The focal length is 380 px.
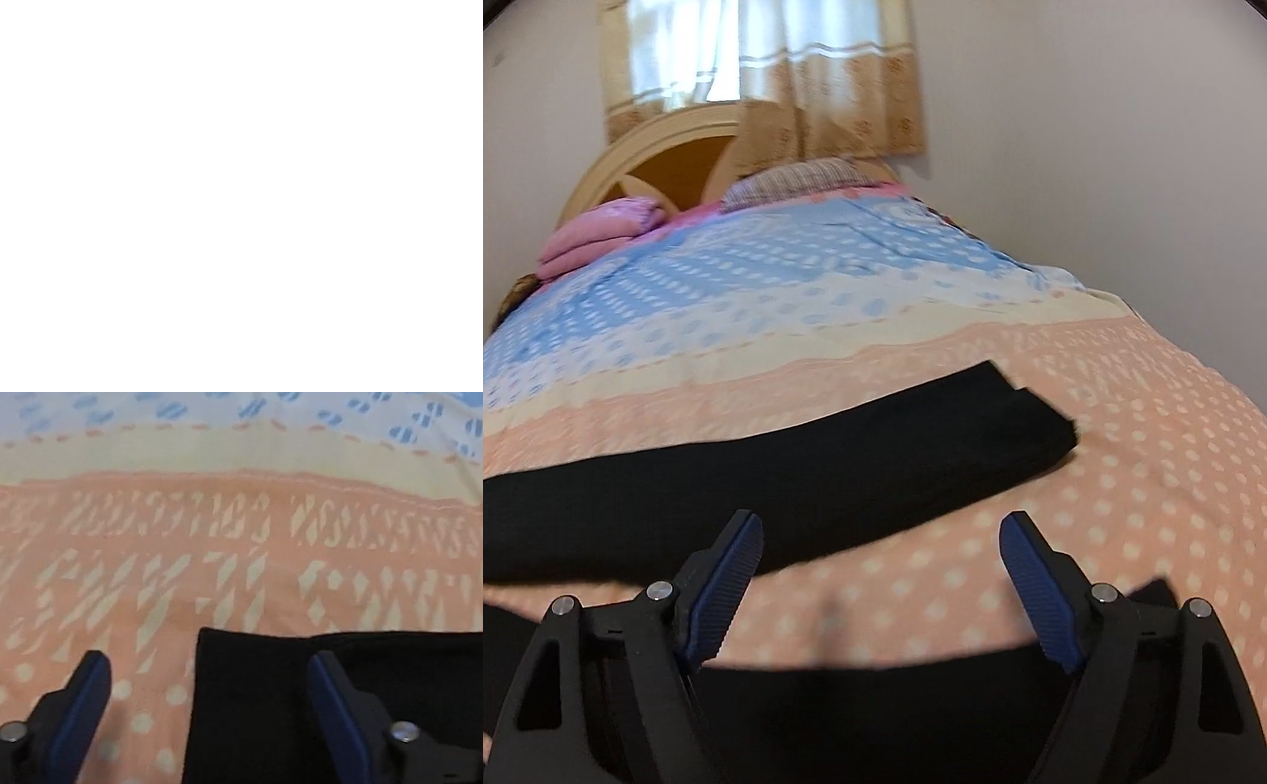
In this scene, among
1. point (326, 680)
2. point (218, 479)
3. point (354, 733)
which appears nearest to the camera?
point (354, 733)

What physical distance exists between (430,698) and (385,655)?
0.029 metres

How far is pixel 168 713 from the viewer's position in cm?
14.4

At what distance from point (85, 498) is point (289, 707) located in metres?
0.184

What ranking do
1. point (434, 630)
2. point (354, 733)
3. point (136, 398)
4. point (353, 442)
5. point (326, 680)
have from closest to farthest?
point (354, 733)
point (326, 680)
point (434, 630)
point (353, 442)
point (136, 398)

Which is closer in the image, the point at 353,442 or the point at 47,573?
the point at 47,573

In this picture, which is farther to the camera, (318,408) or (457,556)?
(318,408)

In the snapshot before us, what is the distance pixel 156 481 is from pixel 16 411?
0.246 metres

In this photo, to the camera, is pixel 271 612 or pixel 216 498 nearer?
pixel 271 612

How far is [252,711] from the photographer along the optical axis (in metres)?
0.132

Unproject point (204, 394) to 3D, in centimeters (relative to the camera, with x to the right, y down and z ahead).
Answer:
(-3.2, -18.4, 32.2)

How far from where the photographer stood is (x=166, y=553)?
0.646 ft

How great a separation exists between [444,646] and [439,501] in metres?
0.126

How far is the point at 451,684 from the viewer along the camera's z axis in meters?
0.146

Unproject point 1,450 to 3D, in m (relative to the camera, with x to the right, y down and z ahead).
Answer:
(-0.216, -0.123, 0.272)

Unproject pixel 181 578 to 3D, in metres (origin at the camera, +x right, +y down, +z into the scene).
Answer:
(-0.030, -0.005, 0.187)

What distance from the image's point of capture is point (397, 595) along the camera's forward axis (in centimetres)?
18.5

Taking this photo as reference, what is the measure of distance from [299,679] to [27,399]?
16.65 inches

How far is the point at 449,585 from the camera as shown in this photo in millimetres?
188

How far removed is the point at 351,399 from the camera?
0.331m

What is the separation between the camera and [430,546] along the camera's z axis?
20.7cm

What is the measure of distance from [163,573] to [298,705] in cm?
9.7

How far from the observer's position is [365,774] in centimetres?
6.9
